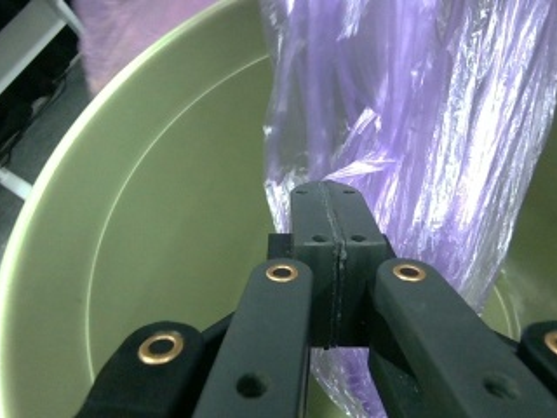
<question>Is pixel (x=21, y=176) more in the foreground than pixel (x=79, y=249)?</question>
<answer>No.</answer>
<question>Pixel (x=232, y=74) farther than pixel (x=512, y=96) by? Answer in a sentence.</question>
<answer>The depth offset of pixel (x=232, y=74) relative to pixel (x=512, y=96) is 3.4in.</answer>
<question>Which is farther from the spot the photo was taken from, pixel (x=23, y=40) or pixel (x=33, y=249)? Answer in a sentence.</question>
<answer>Between pixel (x=23, y=40) and pixel (x=33, y=249), the object deeper in the scene is pixel (x=23, y=40).</answer>
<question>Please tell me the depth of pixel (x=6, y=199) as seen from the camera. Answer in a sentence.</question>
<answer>The distance from the camera to pixel (x=6, y=199) is 65.2in.</answer>
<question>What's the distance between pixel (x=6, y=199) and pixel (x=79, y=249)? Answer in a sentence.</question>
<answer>From pixel (x=6, y=199) to pixel (x=79, y=249) it is 73.2in.</answer>
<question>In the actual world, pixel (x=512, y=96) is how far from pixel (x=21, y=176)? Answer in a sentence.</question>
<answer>The segment joining pixel (x=512, y=96) and pixel (x=21, y=176) has a length of 78.3in.</answer>
